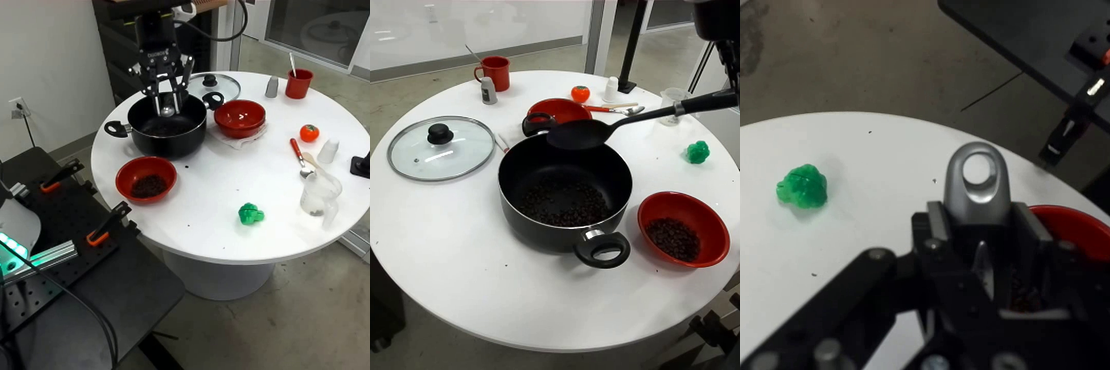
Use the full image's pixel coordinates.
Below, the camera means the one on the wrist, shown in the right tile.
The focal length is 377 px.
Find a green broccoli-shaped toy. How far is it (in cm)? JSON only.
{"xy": [803, 188], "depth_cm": 41.7}
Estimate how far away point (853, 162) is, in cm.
47.1
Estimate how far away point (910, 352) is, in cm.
39.6
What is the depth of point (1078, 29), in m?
0.388
